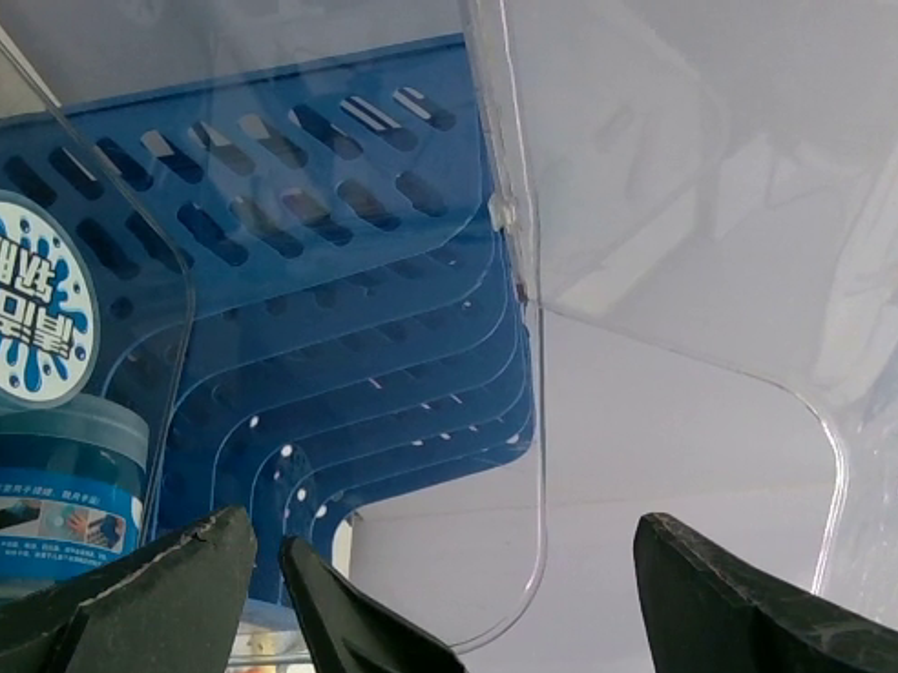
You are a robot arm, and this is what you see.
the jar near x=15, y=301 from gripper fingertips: 14.9 centimetres
